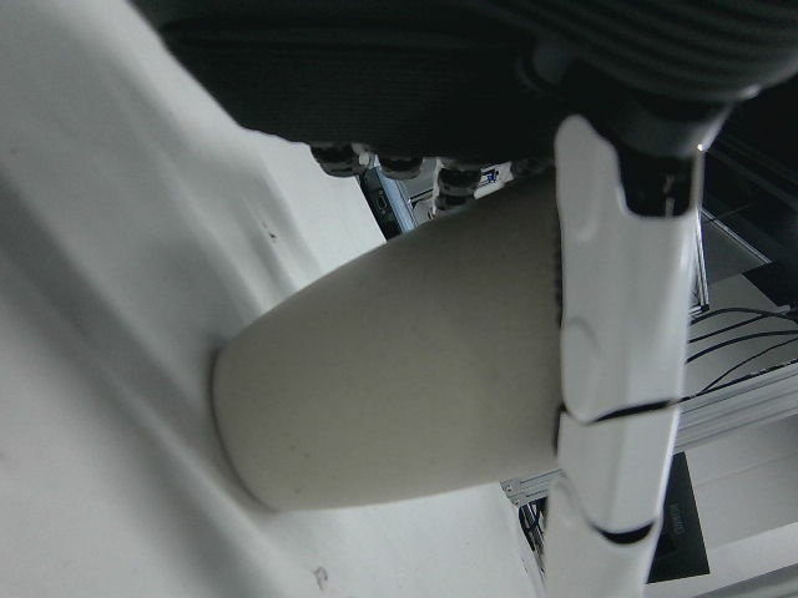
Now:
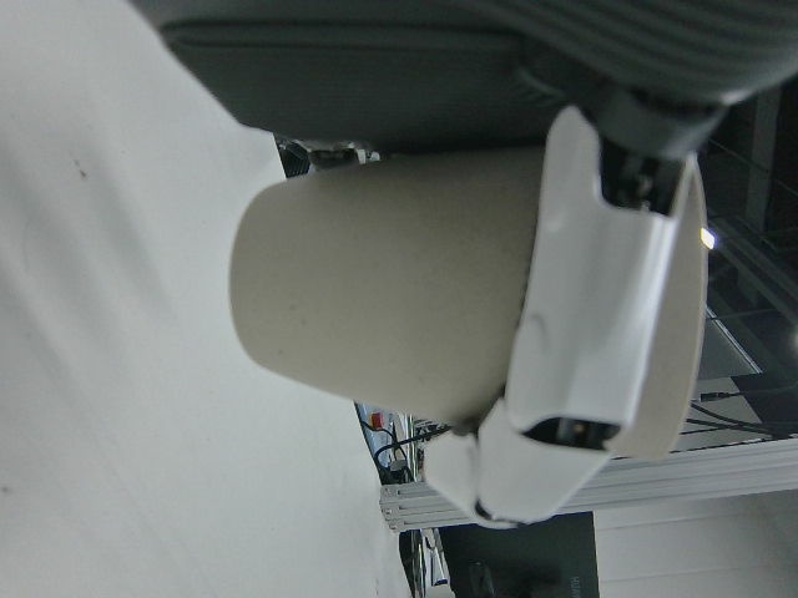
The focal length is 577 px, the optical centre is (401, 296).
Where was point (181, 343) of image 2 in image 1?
hidden
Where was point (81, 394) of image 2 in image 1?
hidden
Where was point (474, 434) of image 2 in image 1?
on the gripper
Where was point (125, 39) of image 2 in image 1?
hidden
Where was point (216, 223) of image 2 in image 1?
[345, 250]
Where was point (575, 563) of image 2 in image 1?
[672, 492]
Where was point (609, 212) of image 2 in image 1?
moved
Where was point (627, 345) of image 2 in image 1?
moved
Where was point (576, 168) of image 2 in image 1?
moved
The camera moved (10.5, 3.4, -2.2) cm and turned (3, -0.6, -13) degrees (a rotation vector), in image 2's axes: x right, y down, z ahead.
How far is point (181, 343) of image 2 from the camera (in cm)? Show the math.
In image 1: hidden, so can't triangulate
Depth ≈ 34.2 cm
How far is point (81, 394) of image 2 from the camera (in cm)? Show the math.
In image 1: hidden, so can't triangulate
Depth ≈ 25.4 cm
